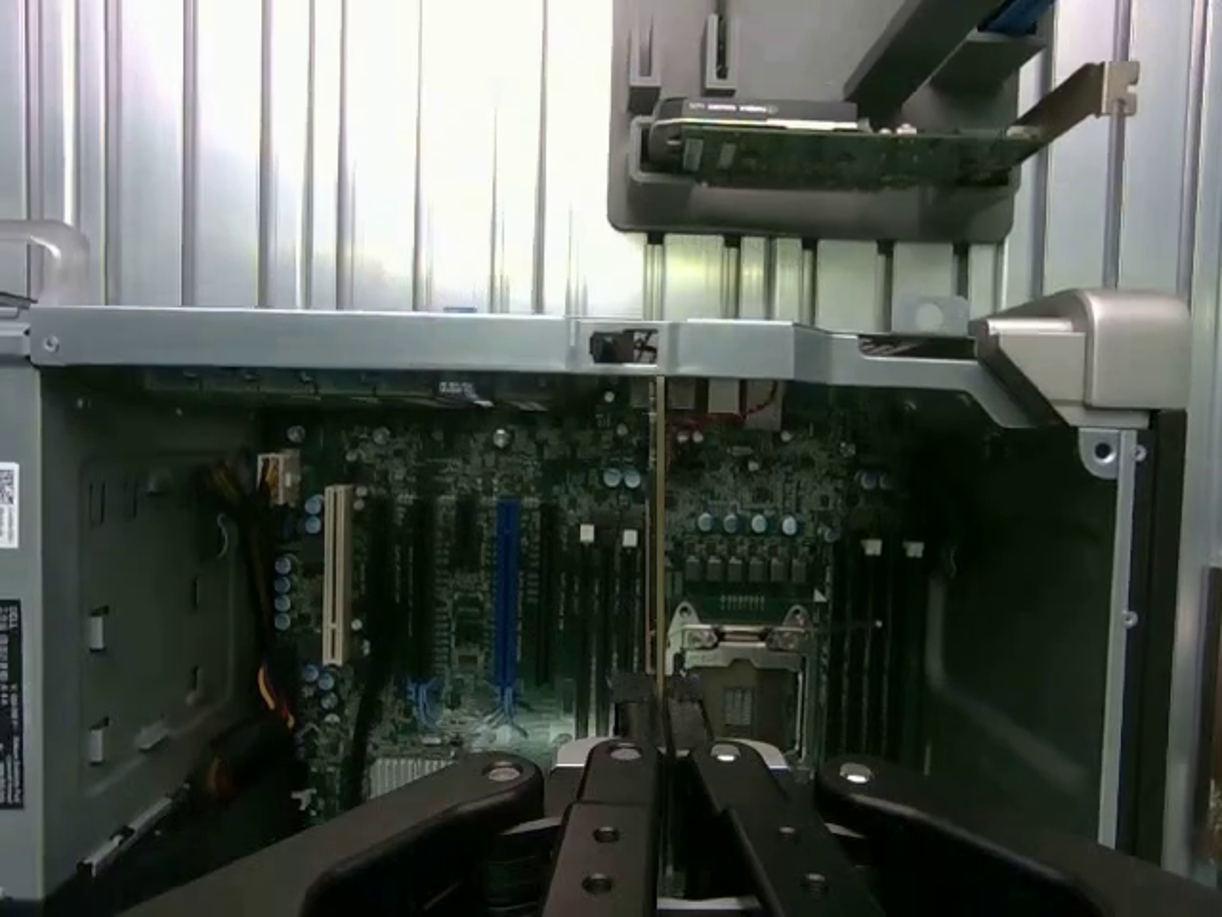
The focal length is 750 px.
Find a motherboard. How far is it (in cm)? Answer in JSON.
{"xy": [464, 587], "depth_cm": 37.1}
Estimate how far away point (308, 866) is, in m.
0.079
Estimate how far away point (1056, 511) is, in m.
0.263
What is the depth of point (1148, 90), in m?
0.387
